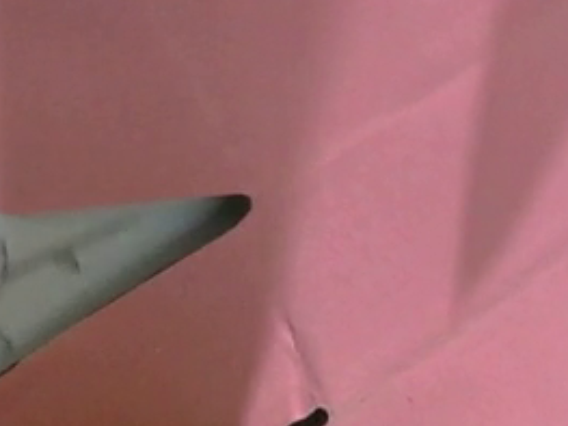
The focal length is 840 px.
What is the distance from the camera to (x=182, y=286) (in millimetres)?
96

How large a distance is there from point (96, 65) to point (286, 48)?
0.074 ft

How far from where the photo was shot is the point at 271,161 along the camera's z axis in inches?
3.93

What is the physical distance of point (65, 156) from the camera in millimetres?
89

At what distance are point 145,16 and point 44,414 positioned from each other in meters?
0.04

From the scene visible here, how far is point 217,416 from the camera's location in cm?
9.9

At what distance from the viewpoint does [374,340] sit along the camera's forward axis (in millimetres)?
107

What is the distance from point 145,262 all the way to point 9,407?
21 mm

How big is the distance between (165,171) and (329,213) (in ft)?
0.07

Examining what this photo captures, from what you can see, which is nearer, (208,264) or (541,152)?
(208,264)

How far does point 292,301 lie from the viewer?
102 mm

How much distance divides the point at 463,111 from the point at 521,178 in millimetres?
14

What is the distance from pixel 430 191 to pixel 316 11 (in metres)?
0.03

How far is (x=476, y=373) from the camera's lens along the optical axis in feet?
0.38

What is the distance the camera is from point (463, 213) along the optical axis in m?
0.11

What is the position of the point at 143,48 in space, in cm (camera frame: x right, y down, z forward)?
(-1.5, -1.8, 9.3)

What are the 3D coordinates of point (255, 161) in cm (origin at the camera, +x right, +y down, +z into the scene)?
(-0.3, -0.6, 9.9)

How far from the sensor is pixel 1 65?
8.6 centimetres

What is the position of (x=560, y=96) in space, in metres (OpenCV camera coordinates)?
(0.039, -0.016, 0.119)
